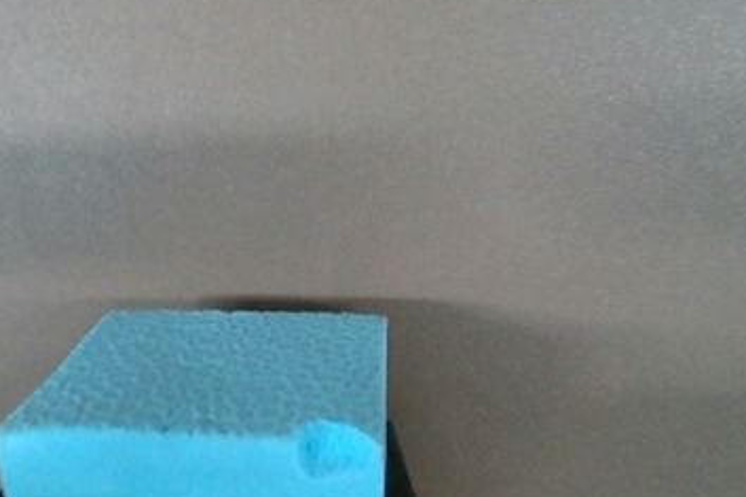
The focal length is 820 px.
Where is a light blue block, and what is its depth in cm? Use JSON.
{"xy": [193, 470], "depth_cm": 11.4}
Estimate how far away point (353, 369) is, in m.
0.14
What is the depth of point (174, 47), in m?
0.20
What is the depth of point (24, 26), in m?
0.20
